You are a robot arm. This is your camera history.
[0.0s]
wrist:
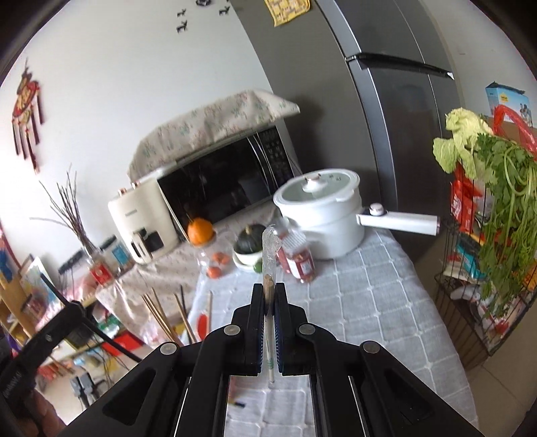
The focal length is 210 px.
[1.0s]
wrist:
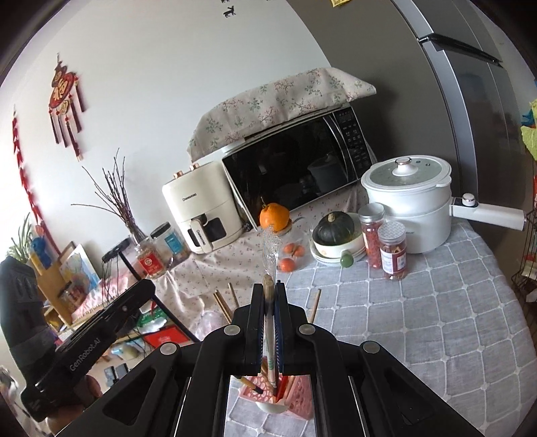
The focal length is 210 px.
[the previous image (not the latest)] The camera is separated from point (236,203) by 0.711 meters.
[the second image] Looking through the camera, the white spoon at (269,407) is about 0.157 meters away.
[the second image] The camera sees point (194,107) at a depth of 0.746 meters.
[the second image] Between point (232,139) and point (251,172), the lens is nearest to point (232,139).
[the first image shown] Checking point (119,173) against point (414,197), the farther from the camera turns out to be point (119,173).
